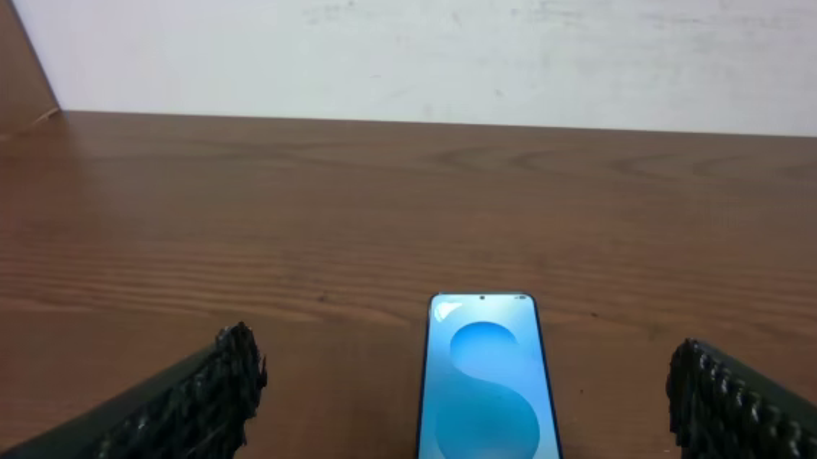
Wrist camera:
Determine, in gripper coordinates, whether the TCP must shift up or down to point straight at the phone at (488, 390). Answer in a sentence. Shift down.
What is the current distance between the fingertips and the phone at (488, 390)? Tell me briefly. About 19.6 centimetres straight-line.
